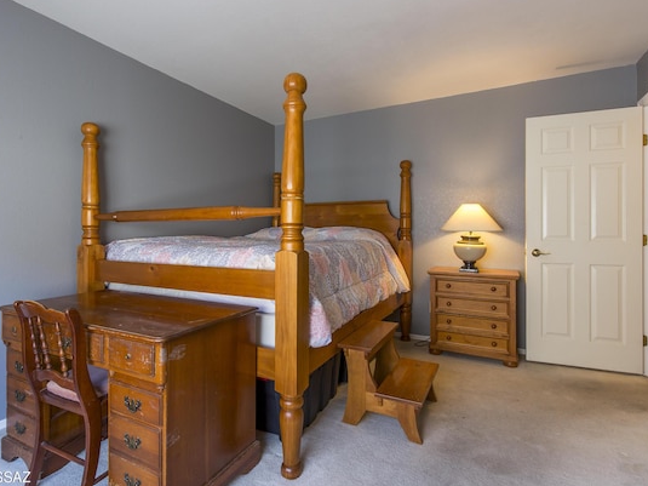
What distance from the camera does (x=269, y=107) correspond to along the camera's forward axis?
362 centimetres

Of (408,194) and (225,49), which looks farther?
(408,194)

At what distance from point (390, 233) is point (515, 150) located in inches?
50.7

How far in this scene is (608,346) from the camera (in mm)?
2759

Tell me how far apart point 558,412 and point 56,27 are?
372cm

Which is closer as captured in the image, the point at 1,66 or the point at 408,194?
the point at 1,66

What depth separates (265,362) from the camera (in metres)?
1.61

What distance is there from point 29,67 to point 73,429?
6.43 feet

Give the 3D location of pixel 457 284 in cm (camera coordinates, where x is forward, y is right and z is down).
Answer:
(301, 109, 34)

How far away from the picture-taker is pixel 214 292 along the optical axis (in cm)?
173

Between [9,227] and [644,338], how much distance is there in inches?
163

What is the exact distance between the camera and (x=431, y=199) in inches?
138

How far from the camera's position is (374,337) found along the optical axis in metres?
2.04

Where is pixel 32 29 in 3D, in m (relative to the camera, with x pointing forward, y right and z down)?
(2.00, -1.66, -1.21)

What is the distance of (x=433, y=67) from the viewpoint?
2.77 m

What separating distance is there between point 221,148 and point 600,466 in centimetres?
343

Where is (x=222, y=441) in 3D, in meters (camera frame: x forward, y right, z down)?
(1.44, -0.41, 0.79)

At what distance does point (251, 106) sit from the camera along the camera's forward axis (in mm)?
3582

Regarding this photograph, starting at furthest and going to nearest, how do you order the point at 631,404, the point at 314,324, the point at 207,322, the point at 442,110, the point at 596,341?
the point at 442,110, the point at 596,341, the point at 631,404, the point at 314,324, the point at 207,322

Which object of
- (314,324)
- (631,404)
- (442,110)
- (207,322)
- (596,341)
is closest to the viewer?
(207,322)

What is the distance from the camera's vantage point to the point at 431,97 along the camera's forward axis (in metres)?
3.42

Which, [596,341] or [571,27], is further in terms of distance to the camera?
[596,341]

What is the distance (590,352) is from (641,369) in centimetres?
31
